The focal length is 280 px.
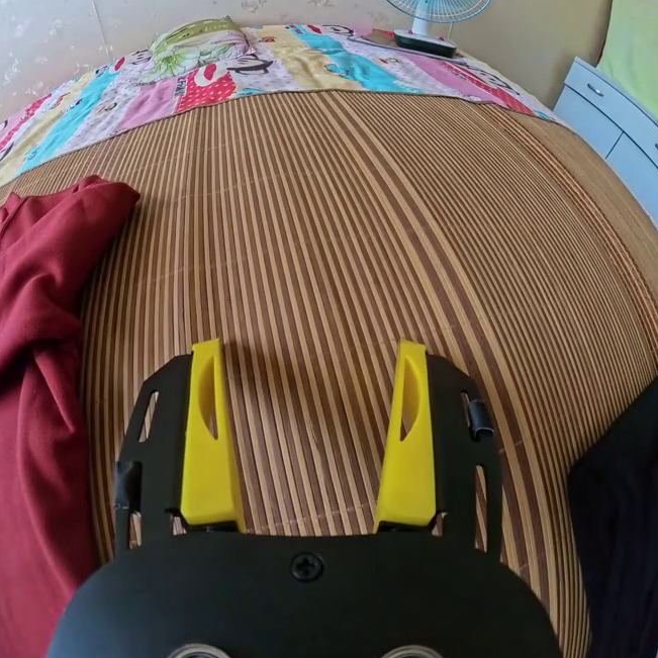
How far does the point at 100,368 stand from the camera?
0.513 ft

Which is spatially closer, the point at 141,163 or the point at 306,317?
the point at 306,317

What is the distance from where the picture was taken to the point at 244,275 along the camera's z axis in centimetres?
19.4

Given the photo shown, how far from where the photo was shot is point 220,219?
21.5 cm

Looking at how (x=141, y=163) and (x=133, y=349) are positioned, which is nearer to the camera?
(x=133, y=349)

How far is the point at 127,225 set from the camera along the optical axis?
0.217 m

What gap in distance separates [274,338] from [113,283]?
0.149m

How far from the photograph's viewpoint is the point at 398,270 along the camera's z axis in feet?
0.670

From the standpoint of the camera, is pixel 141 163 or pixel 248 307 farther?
pixel 141 163

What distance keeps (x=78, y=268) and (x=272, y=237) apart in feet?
0.525

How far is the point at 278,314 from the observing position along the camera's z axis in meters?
0.182

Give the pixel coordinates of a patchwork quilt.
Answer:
(226, 72)

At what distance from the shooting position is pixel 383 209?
0.229m

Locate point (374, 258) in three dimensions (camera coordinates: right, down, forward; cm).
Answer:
(3.4, -5.3, 20.8)

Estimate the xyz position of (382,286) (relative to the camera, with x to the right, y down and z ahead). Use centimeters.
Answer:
(3.8, -3.0, 19.7)

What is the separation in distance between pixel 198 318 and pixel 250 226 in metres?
0.088

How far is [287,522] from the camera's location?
128 mm

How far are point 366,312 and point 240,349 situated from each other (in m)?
0.085
